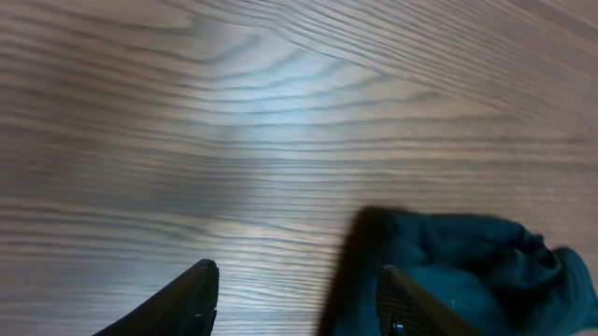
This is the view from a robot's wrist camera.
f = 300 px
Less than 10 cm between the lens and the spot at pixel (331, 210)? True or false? False
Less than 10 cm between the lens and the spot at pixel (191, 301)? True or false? True
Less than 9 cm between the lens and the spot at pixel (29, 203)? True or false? False
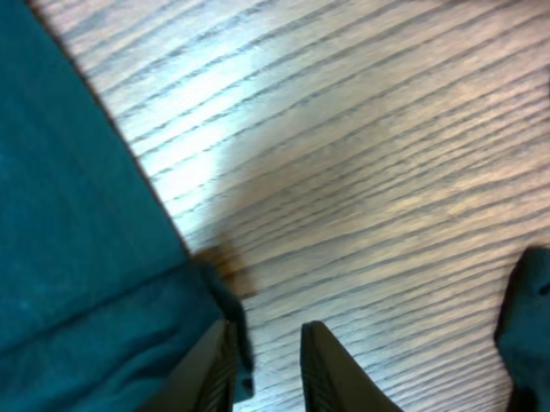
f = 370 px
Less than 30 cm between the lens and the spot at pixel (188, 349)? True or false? True
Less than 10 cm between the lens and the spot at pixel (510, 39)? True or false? False
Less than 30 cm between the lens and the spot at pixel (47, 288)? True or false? True
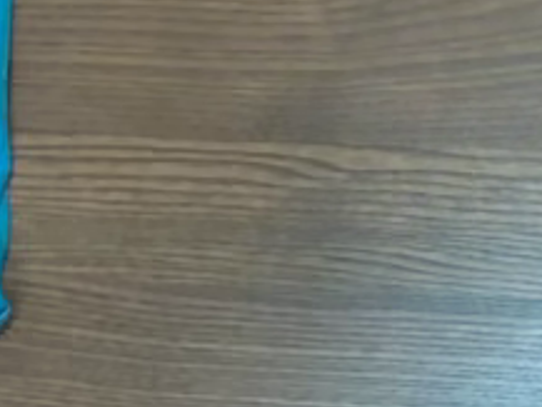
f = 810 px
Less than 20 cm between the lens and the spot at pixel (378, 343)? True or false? False
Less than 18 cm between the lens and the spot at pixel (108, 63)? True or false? False
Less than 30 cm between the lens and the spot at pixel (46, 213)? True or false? False
